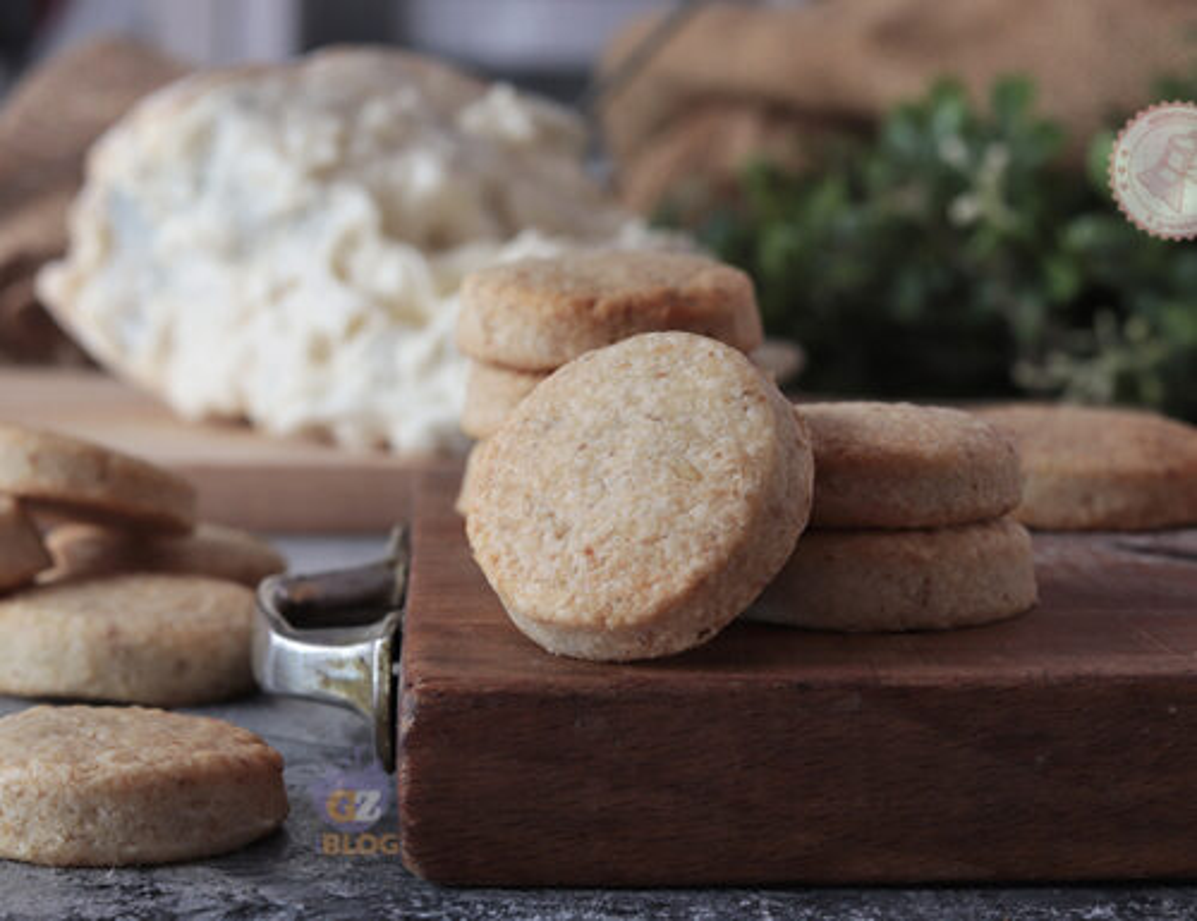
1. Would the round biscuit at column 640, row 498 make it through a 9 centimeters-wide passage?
yep
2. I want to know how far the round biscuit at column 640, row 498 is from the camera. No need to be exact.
~37 centimeters
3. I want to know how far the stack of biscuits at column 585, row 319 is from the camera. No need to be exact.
~43 centimeters
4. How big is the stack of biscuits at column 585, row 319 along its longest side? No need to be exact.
~5 centimeters
